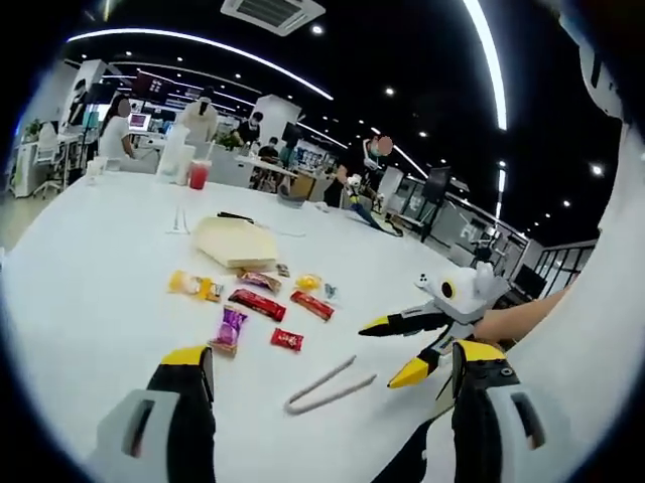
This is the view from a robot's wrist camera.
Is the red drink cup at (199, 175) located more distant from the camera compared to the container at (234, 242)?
Yes
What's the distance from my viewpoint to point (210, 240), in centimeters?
43.1
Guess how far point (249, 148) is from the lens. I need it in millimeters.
3537
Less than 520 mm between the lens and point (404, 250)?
No
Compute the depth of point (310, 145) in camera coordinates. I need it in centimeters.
561.3
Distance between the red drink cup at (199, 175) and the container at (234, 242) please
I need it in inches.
19.2
